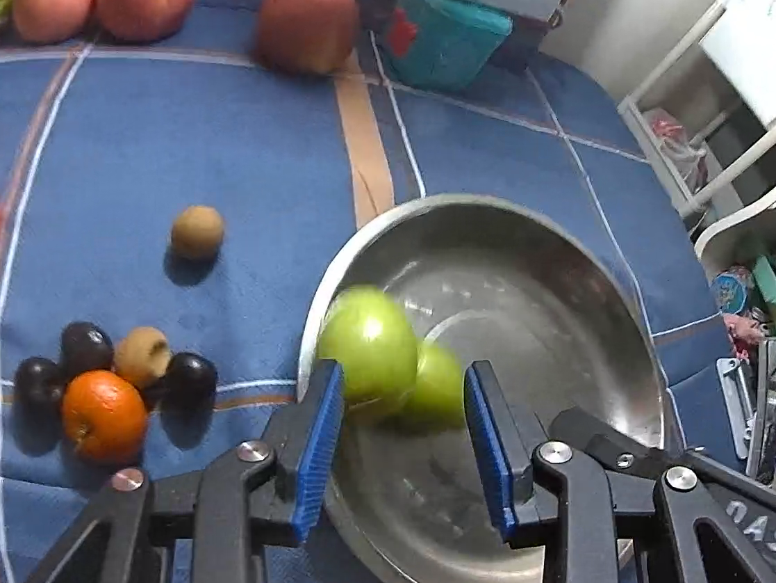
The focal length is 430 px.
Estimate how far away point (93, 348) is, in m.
0.14
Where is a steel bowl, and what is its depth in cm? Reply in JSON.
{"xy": [488, 279], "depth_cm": 25.9}
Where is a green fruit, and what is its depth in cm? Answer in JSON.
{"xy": [368, 335], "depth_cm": 14.7}
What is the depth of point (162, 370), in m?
0.15
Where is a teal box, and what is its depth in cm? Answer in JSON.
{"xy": [438, 40], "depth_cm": 29.8}
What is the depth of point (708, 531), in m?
0.05
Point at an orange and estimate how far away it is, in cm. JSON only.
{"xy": [102, 408], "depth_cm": 11.7}
